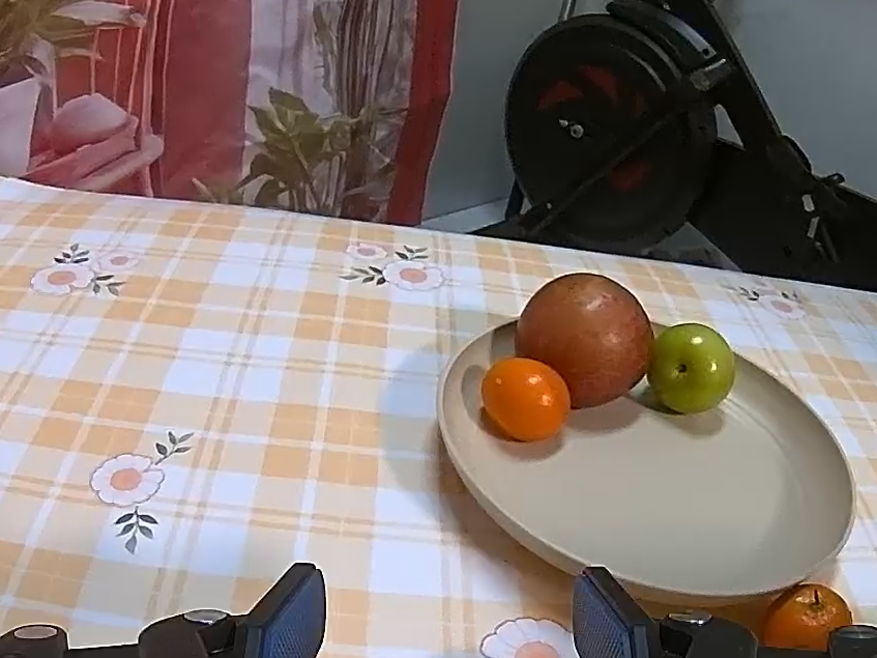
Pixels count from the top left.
**Question:** Held up as a printed transparency and seen from its printed side, which side of the green apple at (694, 364) would the small orange at (526, 396) be on, right or left?
**Answer:** left

**Question:** In image terms, which way, left or right, should the gripper shift to go from the small orange at (526, 396) over to the green apple at (694, 364)?
**Answer:** right

**Question:** Subtracting the camera distance of the large red-brown apple at (584, 326) from that of the exercise bike at (618, 158), is the result positive or negative?
**Answer:** positive

**Question:** If the camera were focused on the exercise bike at (618, 158), would switching to the large red-brown apple at (584, 326) mean focusing nearer?
**Answer:** yes

**Question:** Sliding a ruler held flat across the picture from its top edge downward, which of the exercise bike at (618, 158) or the green apple at (694, 364) does the ruler reach first?
**Answer:** the exercise bike

